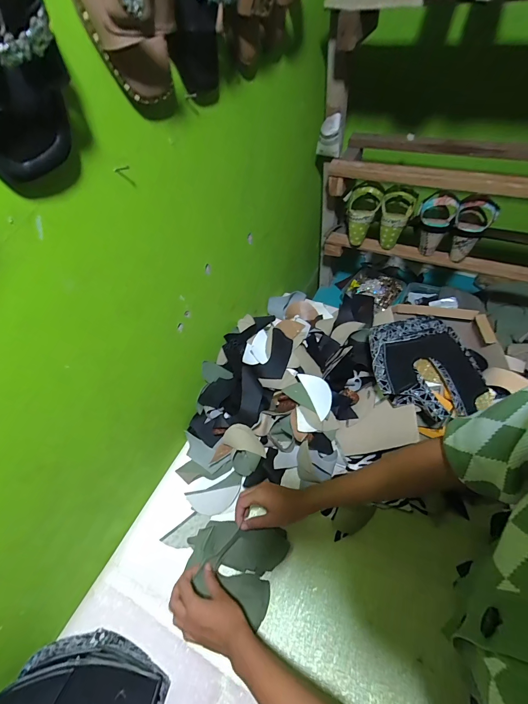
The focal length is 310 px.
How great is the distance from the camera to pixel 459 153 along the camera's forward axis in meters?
0.753

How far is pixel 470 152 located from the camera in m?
0.742

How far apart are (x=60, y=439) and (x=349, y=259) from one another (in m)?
1.115

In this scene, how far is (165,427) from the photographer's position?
0.609 metres

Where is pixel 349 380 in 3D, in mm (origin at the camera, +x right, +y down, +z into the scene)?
(180, 60, 640)

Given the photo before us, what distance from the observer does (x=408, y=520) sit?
0.562m

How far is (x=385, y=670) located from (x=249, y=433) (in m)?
0.407

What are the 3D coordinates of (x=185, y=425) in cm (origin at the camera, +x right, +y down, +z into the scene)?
(-16.9, 15.8, 65.6)

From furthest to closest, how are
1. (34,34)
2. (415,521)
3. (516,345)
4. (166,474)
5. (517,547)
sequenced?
(516,345), (166,474), (415,521), (517,547), (34,34)

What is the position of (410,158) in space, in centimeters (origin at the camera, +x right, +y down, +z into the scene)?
(40.5, -53.4, 84.4)

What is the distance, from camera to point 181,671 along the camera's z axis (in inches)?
18.58

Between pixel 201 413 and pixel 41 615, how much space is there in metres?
0.391

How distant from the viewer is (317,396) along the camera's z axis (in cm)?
63.5

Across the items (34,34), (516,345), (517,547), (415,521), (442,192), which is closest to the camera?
(34,34)

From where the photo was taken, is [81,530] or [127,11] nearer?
[127,11]

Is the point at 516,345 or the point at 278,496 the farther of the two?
the point at 516,345

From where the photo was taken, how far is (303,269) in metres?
1.078

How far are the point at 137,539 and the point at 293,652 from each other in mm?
326

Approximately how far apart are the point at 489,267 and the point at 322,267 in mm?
489

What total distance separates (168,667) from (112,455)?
0.337 metres

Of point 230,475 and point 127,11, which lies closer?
point 127,11

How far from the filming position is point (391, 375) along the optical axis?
1.945ft

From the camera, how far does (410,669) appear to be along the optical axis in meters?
0.449
